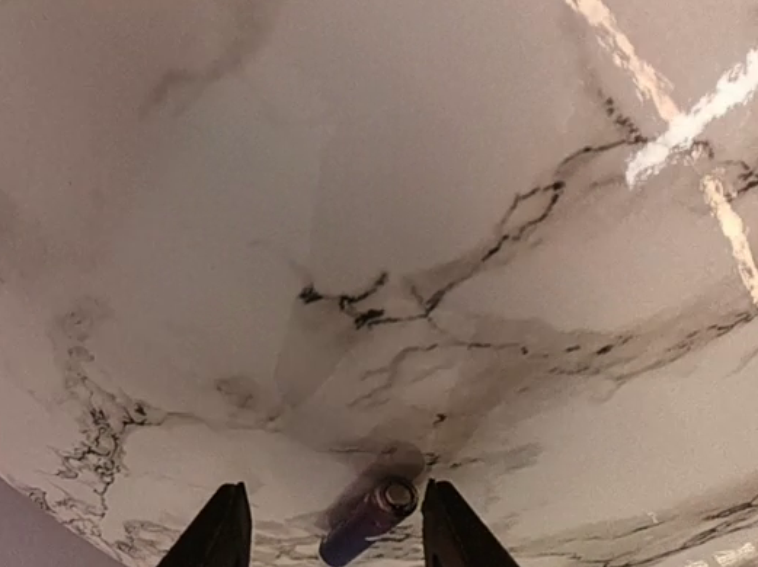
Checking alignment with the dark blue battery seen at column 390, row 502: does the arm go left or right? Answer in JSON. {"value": "right"}
